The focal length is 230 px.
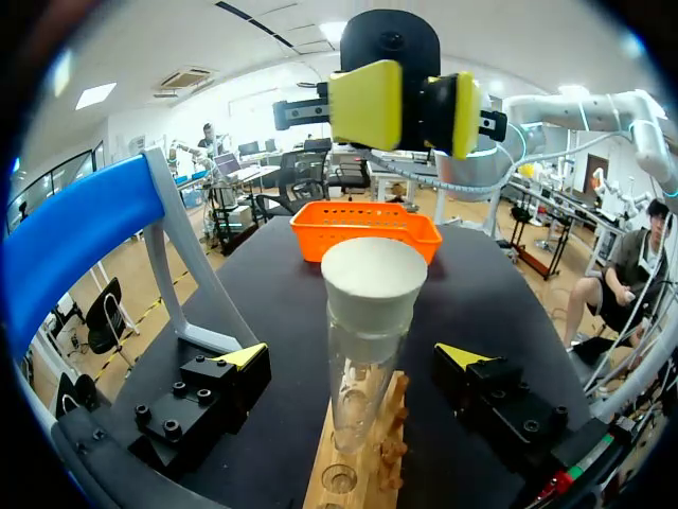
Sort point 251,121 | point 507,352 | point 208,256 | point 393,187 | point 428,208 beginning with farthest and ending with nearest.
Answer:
point 251,121 → point 393,187 → point 428,208 → point 208,256 → point 507,352

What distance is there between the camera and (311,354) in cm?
27.4

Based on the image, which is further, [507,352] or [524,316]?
[524,316]

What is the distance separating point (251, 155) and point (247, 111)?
1252 millimetres

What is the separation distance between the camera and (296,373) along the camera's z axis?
248 millimetres

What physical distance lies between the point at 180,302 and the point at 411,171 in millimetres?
2115

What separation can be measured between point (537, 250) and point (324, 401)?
10.439ft

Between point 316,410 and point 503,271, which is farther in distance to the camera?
point 503,271

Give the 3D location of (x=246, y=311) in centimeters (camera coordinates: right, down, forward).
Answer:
(-17.0, 7.5, 33.8)

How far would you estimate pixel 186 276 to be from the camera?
1.74 meters

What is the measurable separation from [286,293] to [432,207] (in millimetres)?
3331

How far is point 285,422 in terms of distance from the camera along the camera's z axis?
0.19 meters

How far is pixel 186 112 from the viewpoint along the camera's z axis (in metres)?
3.19

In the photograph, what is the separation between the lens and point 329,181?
2.40 meters

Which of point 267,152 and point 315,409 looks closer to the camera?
point 315,409

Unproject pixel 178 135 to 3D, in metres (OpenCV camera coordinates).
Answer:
(-3.726, -2.838, 3.191)

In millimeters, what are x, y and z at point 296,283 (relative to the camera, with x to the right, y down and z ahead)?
(-98, 33, 401)

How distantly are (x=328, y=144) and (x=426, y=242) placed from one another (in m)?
2.33

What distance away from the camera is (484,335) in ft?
0.94

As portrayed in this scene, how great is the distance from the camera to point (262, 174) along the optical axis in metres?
1.86

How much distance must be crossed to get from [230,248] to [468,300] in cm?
230.5

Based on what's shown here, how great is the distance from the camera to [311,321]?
12.77 inches

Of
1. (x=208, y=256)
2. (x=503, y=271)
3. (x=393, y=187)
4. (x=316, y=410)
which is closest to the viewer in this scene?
(x=316, y=410)
